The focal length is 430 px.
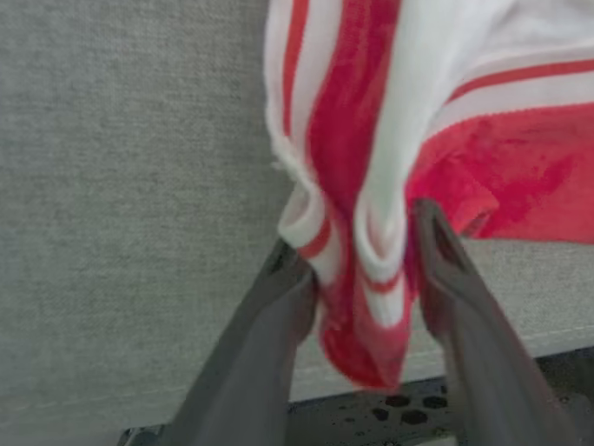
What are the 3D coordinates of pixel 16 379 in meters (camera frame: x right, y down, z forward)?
(-0.070, 0.039, 0.117)

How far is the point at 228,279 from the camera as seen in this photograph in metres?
0.120

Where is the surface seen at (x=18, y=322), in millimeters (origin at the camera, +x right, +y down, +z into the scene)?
(-67, 24, 113)

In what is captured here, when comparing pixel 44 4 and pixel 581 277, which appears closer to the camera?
pixel 44 4

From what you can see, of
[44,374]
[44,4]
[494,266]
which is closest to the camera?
[44,4]

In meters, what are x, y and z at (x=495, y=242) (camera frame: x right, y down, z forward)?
(0.069, 0.007, 0.143)

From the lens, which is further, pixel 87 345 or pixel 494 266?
pixel 494 266

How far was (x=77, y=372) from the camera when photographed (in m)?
0.120

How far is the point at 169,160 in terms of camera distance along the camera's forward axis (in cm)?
11.0

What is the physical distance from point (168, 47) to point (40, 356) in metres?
0.084

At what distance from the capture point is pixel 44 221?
0.108 m

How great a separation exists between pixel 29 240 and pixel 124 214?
2.1 centimetres

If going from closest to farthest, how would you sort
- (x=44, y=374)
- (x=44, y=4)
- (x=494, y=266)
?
1. (x=44, y=4)
2. (x=44, y=374)
3. (x=494, y=266)

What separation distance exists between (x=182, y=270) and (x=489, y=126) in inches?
3.77

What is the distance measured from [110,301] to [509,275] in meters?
0.128

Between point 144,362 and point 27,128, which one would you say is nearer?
point 27,128

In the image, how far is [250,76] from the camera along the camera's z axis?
11.0 cm

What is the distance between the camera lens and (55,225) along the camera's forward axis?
10.8 centimetres

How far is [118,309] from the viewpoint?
0.117 meters

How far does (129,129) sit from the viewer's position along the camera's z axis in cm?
10.6

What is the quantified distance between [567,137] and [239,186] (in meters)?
0.106

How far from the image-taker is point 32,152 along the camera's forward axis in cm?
10.3
